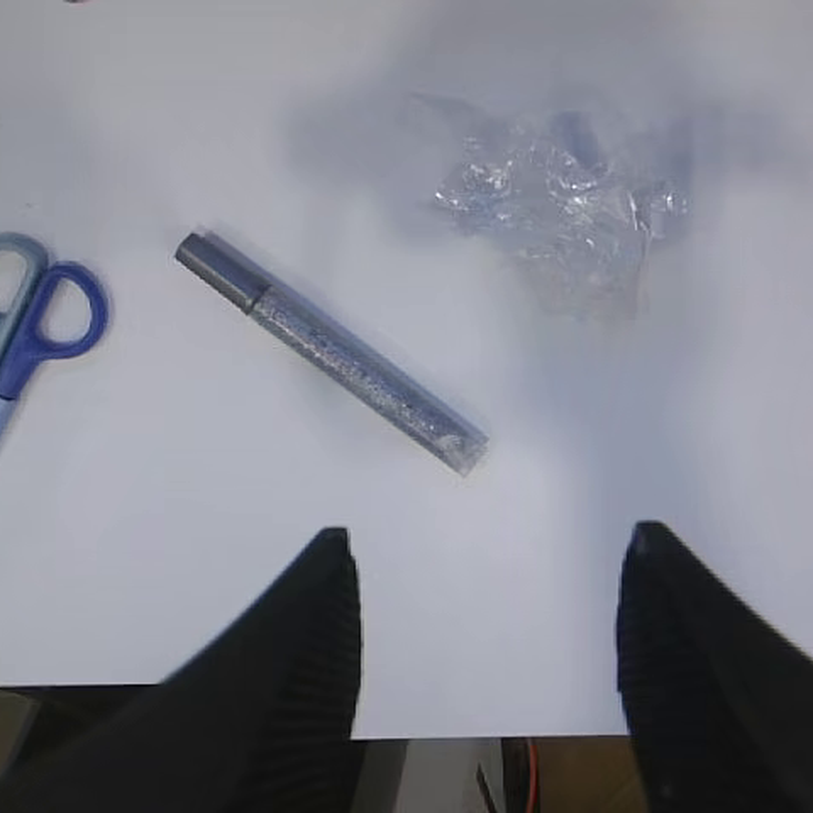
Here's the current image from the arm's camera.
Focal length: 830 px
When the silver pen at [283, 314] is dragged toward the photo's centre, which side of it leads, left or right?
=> right
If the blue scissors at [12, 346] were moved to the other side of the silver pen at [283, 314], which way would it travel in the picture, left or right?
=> right
